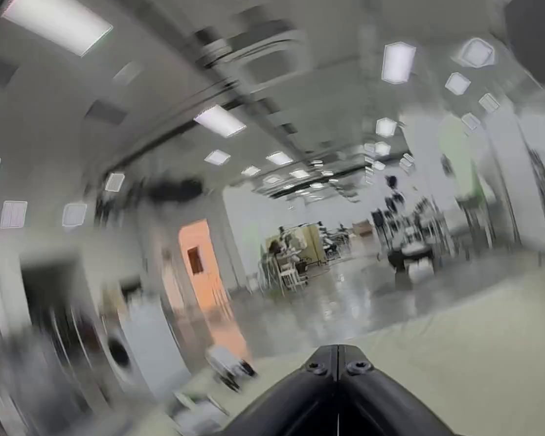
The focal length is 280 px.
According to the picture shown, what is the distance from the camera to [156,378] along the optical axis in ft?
7.562

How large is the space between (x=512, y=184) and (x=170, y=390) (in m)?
4.351

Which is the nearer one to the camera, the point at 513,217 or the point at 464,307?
the point at 464,307

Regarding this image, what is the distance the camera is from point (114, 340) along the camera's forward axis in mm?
2264

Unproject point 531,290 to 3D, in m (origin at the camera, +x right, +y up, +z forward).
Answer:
(0.963, -0.281, 0.705)

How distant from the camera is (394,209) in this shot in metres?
4.066

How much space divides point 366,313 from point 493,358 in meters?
2.327

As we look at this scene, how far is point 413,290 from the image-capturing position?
2.802 metres

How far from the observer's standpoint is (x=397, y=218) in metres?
4.027

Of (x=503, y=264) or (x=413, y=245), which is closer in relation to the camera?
(x=503, y=264)

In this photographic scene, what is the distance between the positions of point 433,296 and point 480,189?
1967 mm

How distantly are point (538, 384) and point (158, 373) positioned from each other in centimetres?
290.0

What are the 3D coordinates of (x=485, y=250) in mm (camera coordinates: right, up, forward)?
(2885, -438, 3000)

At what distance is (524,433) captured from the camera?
0.242m

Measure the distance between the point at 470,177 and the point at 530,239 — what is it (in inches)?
52.89

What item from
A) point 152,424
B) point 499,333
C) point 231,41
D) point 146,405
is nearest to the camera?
point 499,333

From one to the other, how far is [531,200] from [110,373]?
476.0cm

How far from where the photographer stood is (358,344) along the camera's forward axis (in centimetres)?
100.3

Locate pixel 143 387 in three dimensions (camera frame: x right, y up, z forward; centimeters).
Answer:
(-132.0, -154.7, 218.2)

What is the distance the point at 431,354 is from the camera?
0.696 m

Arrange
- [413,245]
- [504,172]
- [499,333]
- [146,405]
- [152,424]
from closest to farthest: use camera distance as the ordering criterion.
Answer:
[499,333], [152,424], [146,405], [504,172], [413,245]

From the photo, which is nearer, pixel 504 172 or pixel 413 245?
pixel 504 172

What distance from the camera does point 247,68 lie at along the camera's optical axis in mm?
3382
